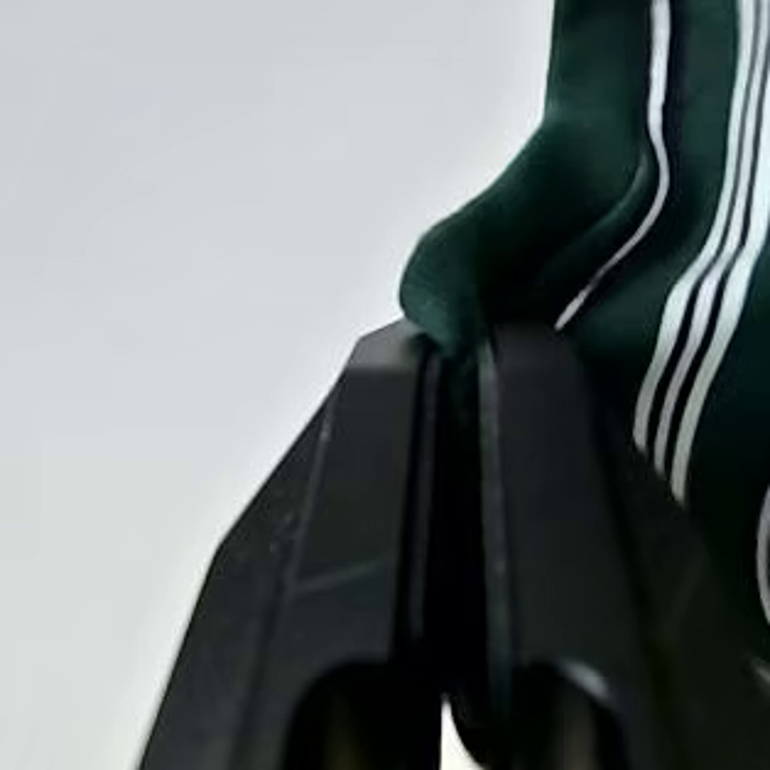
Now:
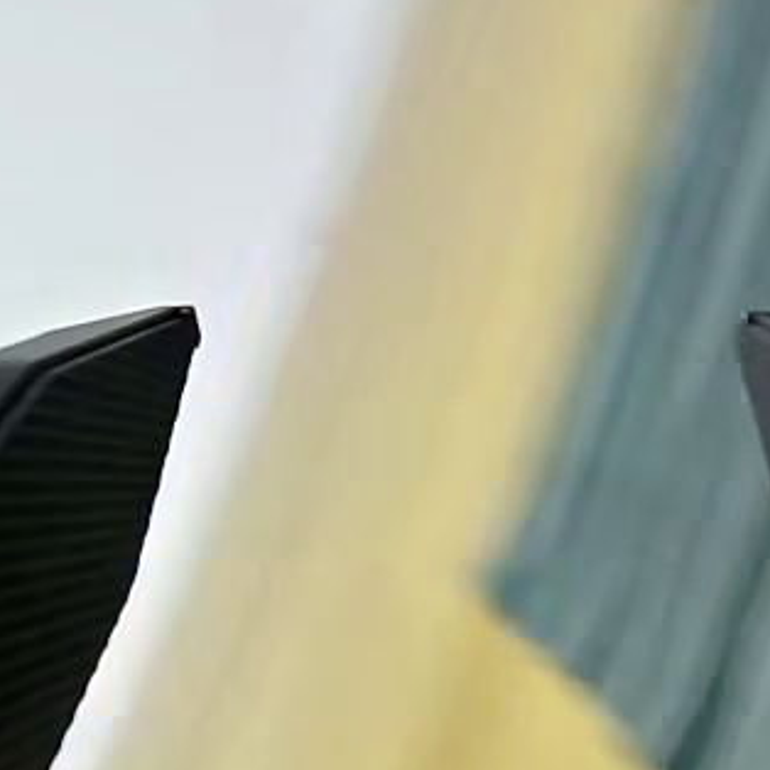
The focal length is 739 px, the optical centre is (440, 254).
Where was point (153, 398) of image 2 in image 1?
on the gripper
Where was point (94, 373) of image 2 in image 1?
on the gripper
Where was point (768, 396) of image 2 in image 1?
on the gripper
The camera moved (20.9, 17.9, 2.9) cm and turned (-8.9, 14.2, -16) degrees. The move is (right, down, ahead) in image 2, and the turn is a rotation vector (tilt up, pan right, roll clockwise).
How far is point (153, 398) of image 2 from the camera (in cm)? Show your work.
Same point in image 1: it moves with the camera, so can't triangulate
Estimated depth ≈ 8.6 cm
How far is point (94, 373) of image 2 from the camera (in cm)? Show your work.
Same point in image 1: it moves with the camera, so can't triangulate
Estimated depth ≈ 7.2 cm
